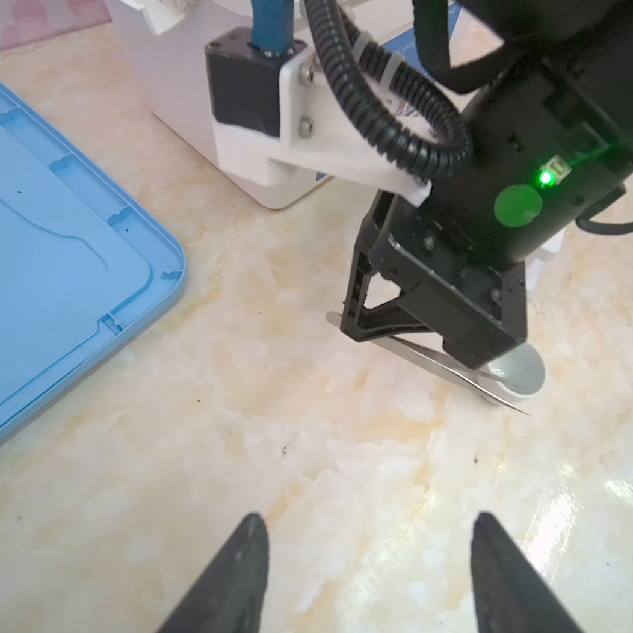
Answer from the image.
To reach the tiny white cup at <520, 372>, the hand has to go right.
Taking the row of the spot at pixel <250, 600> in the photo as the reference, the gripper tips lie above it.
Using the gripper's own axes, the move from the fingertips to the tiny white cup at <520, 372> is 4.3 inches right, 3.0 inches down and 6.5 inches forward.
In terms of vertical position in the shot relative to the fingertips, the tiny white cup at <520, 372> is further up.
